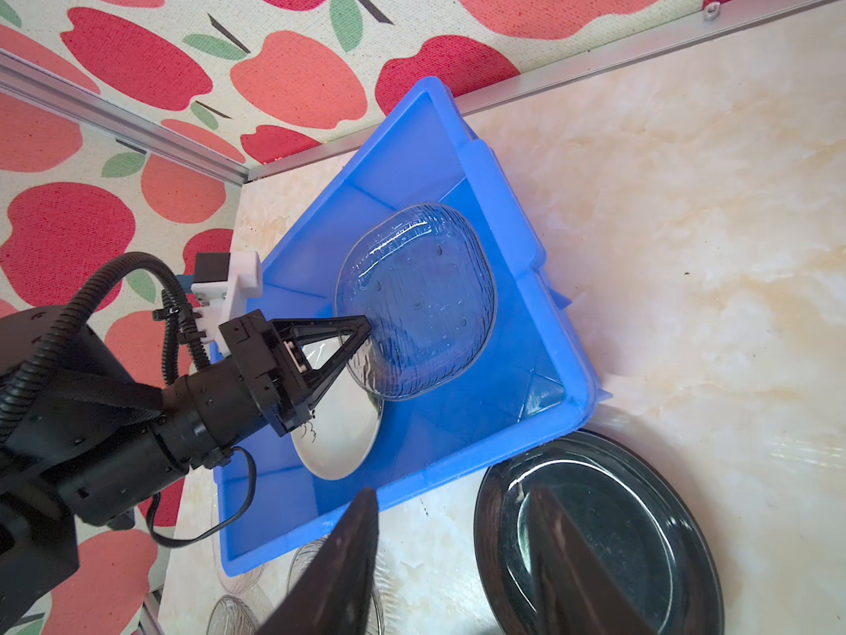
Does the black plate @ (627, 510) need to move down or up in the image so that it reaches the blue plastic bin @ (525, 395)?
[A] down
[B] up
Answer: [B] up
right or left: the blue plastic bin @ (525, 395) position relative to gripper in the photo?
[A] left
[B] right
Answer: [B] right
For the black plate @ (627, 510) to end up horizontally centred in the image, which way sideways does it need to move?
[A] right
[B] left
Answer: [B] left
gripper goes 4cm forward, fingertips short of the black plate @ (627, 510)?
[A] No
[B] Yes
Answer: [B] Yes
